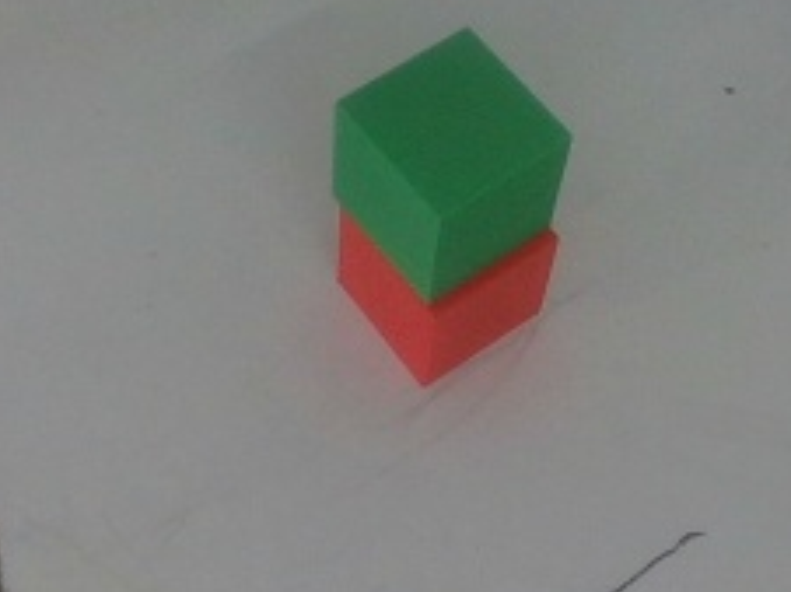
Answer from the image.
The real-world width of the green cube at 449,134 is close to 2.6 in.
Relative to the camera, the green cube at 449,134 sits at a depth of 17.8 in.
